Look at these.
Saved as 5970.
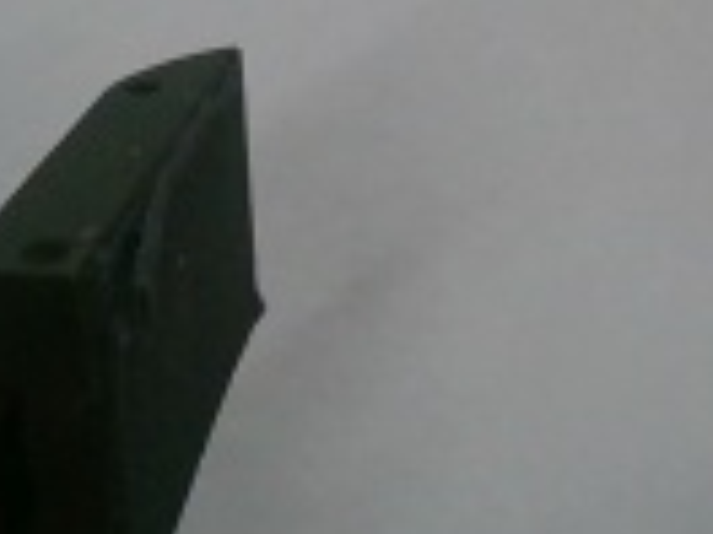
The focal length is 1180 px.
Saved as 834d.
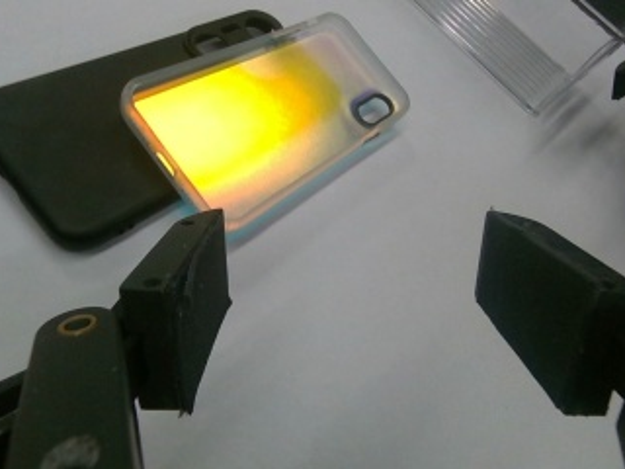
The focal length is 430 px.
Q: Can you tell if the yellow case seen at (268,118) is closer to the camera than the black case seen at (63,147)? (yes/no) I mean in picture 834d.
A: no
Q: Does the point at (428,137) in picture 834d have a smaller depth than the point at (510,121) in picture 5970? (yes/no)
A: no
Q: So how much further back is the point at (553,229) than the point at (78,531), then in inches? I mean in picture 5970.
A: 3.8 in
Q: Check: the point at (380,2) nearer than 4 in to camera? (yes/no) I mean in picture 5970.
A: no
